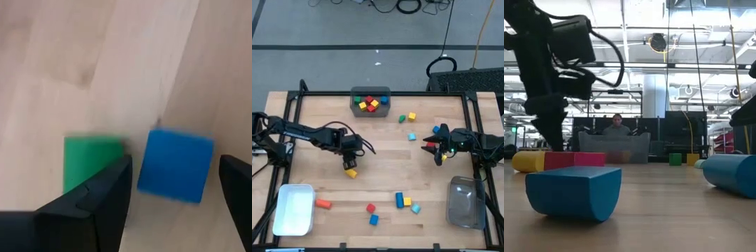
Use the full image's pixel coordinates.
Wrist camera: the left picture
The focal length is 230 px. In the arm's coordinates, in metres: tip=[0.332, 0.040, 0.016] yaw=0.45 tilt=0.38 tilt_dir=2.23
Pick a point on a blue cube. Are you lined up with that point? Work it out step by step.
Blue cube: at (175, 165)
Where the gripper would land: (175, 168)
Error right in the image ≈ -0.001 m
Error up in the image ≈ 0.003 m
Image right, in the arm's axes = (cos(yaw), sin(yaw)) = (cos(0.45), sin(0.45)) = (0.900, 0.435)
Image up, in the arm's axes = (-sin(yaw), cos(yaw)) = (-0.435, 0.900)
Move = error right × image right + error up × image up = -0.001 × (0.900, 0.435) + 0.003 × (-0.435, 0.900) = (-0.002, 0.002) m
Target = tip + move = (0.332, 0.040) + (-0.002, 0.002) = (0.330, 0.042) m
Distance to move = √((-0.002)² + 0.002²) = 0.003 m
Lined up (within 0.02 m)? 0.003 < 0.02, so yes
